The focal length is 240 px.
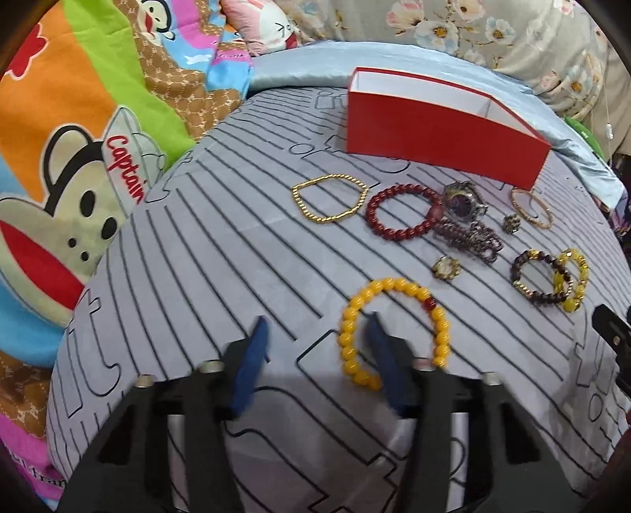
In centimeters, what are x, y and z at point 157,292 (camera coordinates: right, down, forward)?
(-10.9, 2.5, 14.1)

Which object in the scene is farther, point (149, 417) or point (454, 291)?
point (454, 291)

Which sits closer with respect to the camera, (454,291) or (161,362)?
(161,362)

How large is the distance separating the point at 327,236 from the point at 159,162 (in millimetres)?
230

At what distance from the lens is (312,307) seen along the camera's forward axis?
134mm

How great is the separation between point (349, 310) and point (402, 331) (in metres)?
0.032

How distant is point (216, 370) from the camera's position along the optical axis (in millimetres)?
73

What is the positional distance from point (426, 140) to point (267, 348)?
219mm

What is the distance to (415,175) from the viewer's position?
0.204 m

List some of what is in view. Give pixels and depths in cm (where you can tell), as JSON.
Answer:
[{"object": "yellow bracelet", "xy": [393, 328]}, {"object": "sheet", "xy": [221, 252], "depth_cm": 16.0}, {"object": "red box", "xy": [445, 131], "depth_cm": 18.1}]

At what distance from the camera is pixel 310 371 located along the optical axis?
0.368 feet

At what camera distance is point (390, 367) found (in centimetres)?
8.2

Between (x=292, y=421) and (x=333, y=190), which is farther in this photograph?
(x=333, y=190)

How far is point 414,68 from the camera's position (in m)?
0.464

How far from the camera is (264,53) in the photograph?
2.206 feet

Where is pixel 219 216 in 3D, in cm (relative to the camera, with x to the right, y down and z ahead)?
(-7.7, -3.2, 18.2)

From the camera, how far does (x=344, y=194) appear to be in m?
0.190
